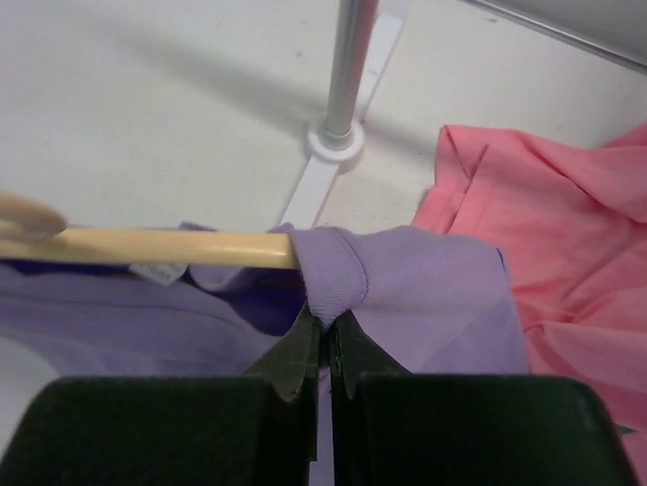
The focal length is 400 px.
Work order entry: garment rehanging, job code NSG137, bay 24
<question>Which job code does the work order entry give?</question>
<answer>NSG137</answer>
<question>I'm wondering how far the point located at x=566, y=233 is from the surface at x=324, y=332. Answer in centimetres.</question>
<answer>36.7</answer>
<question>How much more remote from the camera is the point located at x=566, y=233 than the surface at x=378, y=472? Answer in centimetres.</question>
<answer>35.9</answer>
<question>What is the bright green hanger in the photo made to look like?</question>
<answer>The hanger isn't bright green; it is a pale, wood-coloured tan.</answer>
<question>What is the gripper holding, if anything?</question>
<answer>The gripper is pinching the purple fabric between its dark jaws.</answer>
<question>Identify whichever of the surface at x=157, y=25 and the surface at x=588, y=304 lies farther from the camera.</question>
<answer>surface at x=157, y=25</answer>
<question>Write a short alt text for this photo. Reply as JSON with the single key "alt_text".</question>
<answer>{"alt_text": "A dark gripper pinches a purple garment by a pale wooden hanger, with pink fabric and a metal pole on a white surface behind."}</answer>
